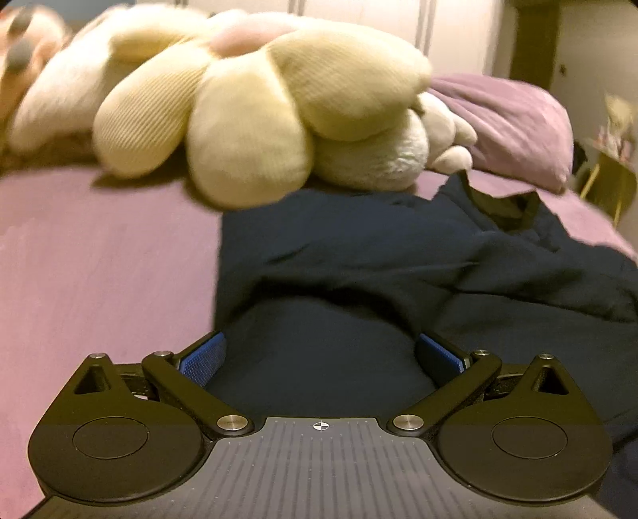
**How far does the spot at 323,33 lie from the point of view of this shot, in m?**
0.27 meters

**Give a pixel on the purple bed sheet, and its distance along the optical axis in m.**
99,260, 0.22 meters

**between the spot at 517,59 and the spot at 183,178 which is further from camera**
The spot at 517,59

